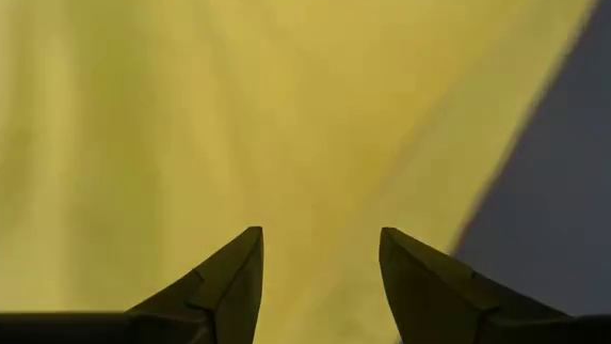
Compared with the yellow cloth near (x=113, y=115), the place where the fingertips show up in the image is lower.
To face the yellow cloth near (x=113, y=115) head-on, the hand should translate 9.8 cm to the left and 3.0 cm up.
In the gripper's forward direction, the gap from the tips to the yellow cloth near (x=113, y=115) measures 6.8 cm.
